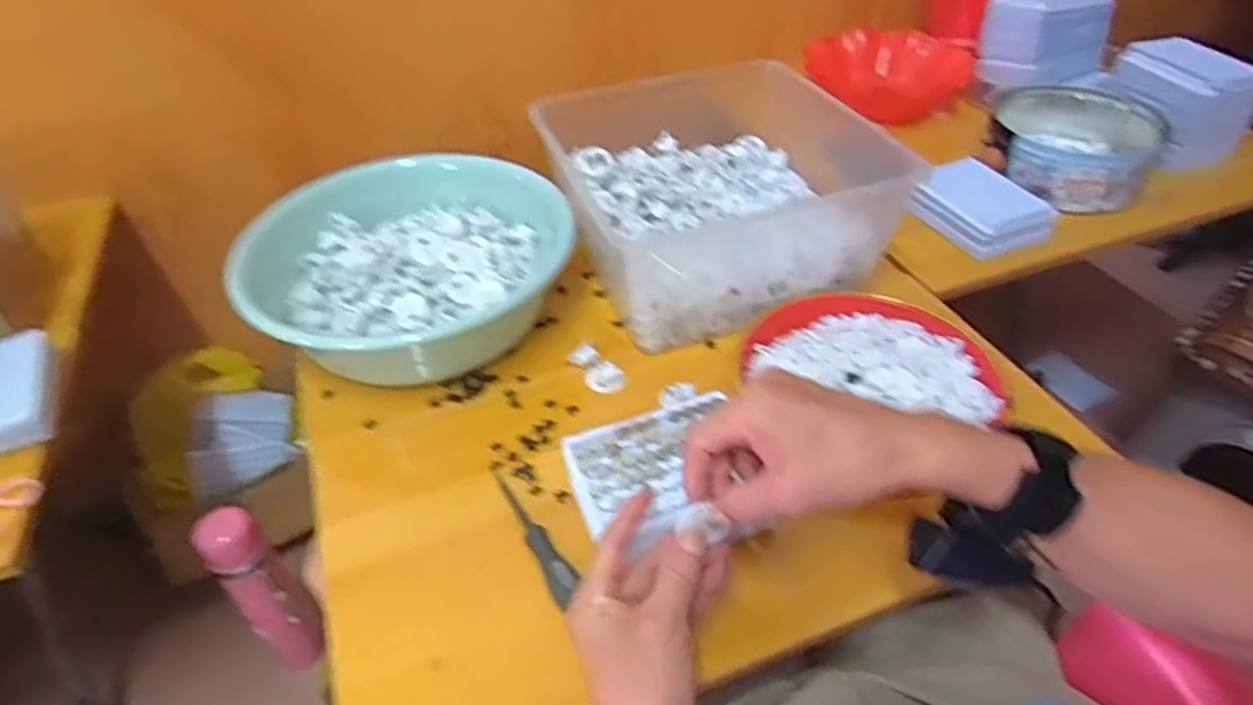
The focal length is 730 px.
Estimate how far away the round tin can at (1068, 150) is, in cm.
90.9
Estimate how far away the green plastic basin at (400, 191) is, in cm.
71.7
